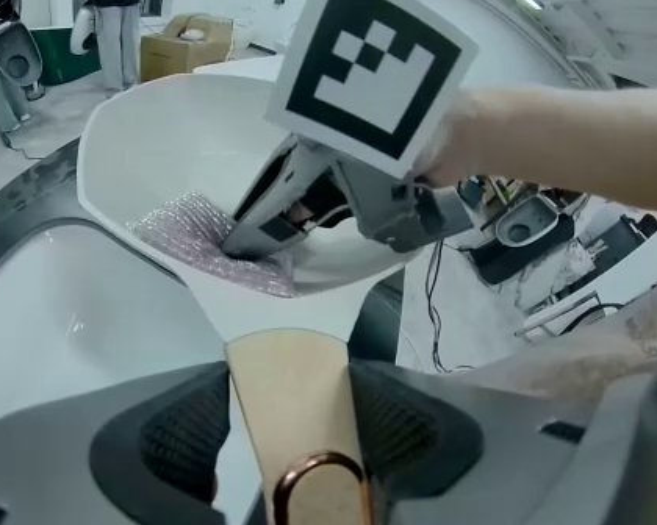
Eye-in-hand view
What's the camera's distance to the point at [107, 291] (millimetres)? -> About 161 millimetres.
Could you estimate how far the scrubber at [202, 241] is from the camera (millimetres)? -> It's roughly 162 millimetres from the lens.
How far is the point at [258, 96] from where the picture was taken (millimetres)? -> 256 millimetres or so.
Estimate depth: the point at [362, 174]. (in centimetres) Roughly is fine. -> Somewhere near 11 centimetres.
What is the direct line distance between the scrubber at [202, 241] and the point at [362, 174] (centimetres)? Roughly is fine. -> Straight line: 13 centimetres.
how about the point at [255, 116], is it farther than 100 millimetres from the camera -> Yes
